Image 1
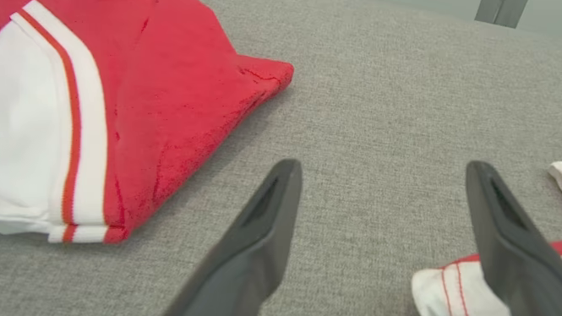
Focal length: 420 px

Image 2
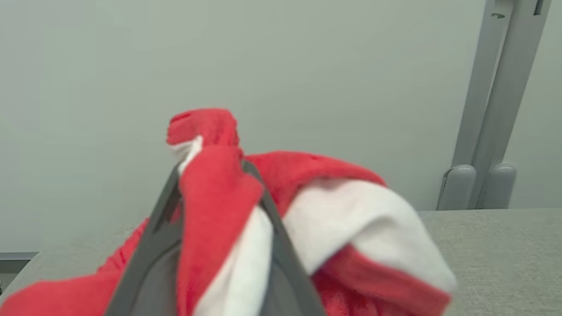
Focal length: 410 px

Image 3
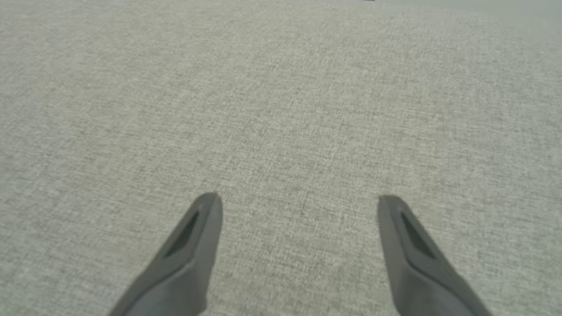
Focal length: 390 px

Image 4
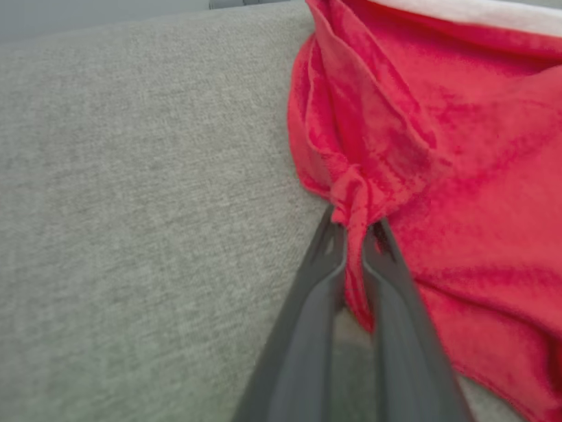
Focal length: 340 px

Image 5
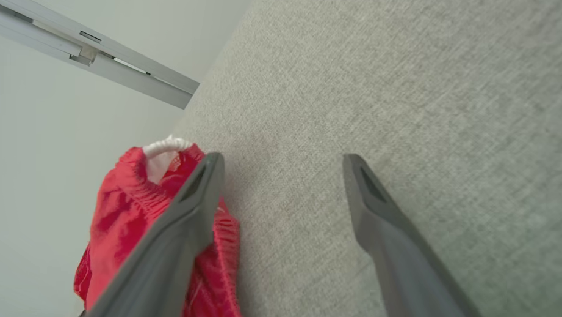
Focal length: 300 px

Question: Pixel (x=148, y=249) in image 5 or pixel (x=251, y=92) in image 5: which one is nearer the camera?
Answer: Pixel (x=148, y=249) in image 5

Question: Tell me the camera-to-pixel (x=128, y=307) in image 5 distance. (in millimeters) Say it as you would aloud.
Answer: Fifty-nine millimetres

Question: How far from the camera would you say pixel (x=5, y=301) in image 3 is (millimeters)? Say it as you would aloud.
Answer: One hundred twenty-eight millimetres

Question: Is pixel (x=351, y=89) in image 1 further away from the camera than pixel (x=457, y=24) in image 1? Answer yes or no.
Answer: No

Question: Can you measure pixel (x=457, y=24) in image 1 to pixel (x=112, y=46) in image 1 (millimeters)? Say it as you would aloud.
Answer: Two hundred seventy-nine millimetres

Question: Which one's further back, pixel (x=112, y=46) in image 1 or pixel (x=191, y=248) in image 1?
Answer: Pixel (x=112, y=46) in image 1

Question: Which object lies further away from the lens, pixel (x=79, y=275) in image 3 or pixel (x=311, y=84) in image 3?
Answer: Pixel (x=311, y=84) in image 3

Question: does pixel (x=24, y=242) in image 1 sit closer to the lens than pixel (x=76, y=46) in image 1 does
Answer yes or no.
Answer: Yes

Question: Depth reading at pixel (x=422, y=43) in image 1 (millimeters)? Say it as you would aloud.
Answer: Three hundred seven millimetres

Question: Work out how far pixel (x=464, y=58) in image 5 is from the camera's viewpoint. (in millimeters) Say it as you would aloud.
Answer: One hundred one millimetres

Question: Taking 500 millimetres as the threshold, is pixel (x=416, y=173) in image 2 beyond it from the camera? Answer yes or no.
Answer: Yes

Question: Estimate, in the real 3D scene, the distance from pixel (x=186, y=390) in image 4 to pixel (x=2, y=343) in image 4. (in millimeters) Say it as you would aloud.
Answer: Forty-five millimetres

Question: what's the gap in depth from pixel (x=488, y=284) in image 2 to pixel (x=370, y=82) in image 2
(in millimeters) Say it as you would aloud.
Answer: Two hundred sixty-nine millimetres

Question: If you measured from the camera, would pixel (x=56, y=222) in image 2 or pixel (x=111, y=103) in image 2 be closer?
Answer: Pixel (x=111, y=103) in image 2

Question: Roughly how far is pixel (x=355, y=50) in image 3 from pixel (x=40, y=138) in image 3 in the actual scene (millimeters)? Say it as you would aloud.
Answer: One hundred seventy-three millimetres

